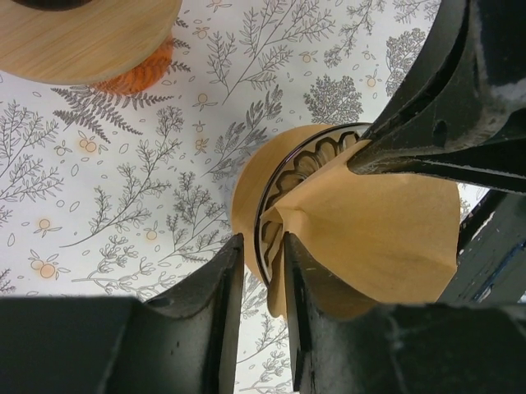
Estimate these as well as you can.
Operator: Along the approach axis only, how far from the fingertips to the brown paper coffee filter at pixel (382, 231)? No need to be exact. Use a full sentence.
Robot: Along the gripper's pointing direction, the brown paper coffee filter at pixel (382, 231) lies ahead of the fingertips by 3 cm.
